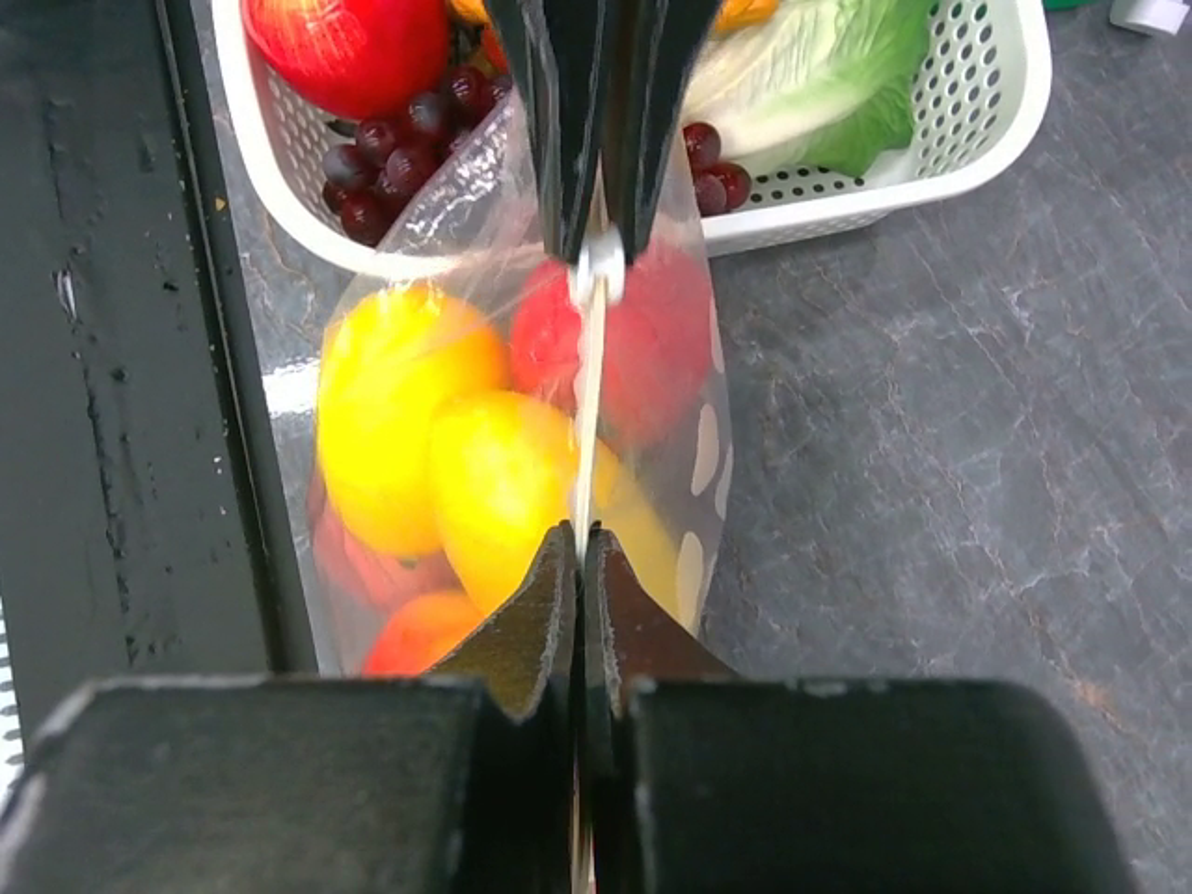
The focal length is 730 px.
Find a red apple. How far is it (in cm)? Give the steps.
Location: (356, 38)
Endpoints: (267, 60), (446, 60)
Apparent size = 446 - 267 = 179 px
Physical size: about 7.1 cm
Distance from the camera = focal length * physical size / apparent size = 730 * 7.1 / 179 = 29.0 cm
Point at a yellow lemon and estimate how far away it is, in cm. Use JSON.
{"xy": [382, 419], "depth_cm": 20.1}
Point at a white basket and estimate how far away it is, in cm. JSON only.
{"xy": [932, 131], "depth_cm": 38.2}
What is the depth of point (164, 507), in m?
0.35
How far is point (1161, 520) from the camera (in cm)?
38.4
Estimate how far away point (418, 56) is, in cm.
29.7
